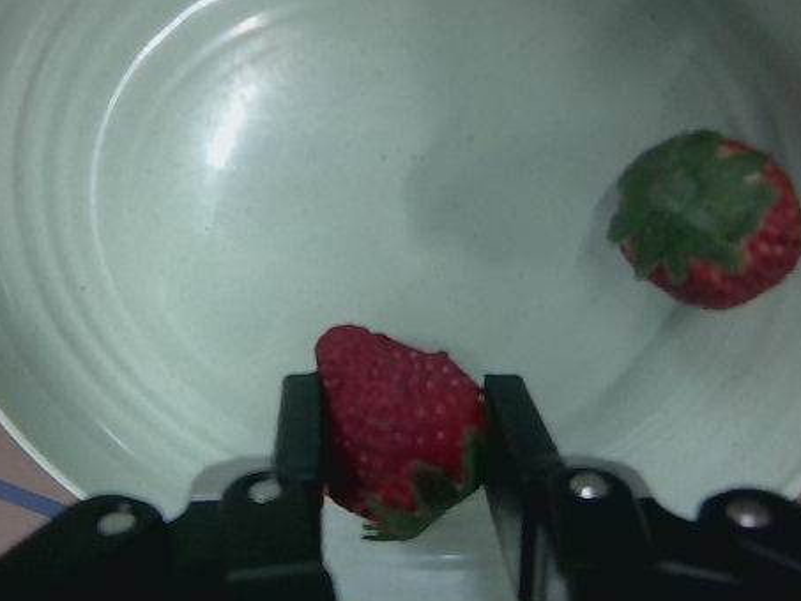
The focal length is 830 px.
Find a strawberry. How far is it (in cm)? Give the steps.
Position in the image: (405, 409)
Edge pixels: (396, 342), (414, 535)
Span in pixels = sqrt((414 - 396)**2 + (535 - 342)**2) = 194 px
Real span ~ 3.3 cm
Distance from the camera = focal length * real span / span in pixels = 830 * 3.3 / 194 = 14.1 cm
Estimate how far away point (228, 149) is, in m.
0.175
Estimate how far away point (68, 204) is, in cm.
18.5
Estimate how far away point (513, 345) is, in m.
0.190
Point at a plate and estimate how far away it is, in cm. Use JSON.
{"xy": [294, 68], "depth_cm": 16.3}
